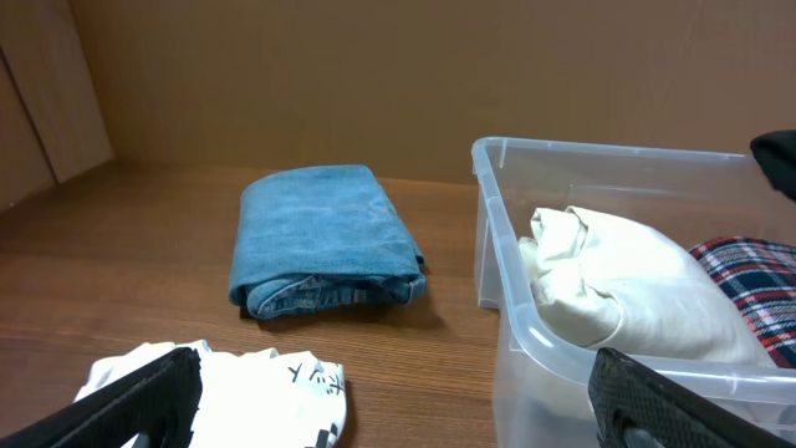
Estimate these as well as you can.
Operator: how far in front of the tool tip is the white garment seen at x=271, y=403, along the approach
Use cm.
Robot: About 10.0 cm along the axis.
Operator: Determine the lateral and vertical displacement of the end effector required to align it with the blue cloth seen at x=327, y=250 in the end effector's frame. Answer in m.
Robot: In the tool frame, pointing the fingers straight at the blue cloth seen at x=327, y=250 calls for a shift of 0.063 m to the left and 0.106 m down.
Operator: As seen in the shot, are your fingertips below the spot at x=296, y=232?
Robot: Yes.
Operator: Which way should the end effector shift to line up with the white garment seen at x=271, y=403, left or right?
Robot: Should be left.
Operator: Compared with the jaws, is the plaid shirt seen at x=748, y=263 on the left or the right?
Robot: Right, that's it.
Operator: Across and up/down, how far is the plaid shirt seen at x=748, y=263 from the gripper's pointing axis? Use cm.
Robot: The alignment correction needed for the plaid shirt seen at x=748, y=263 in the end effector's frame is 29.1 cm to the right and 10.3 cm down.
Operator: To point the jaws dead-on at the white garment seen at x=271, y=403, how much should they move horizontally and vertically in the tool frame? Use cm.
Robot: Move the gripper 7.7 cm to the left and 13.2 cm down.
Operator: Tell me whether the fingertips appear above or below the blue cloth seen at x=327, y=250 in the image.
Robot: In the image, the fingertips are below the blue cloth seen at x=327, y=250.
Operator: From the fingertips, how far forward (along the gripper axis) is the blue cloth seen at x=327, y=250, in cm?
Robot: 24.1 cm forward.
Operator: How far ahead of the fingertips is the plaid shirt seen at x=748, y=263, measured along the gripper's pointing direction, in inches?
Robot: About 8.5 in along the axis.
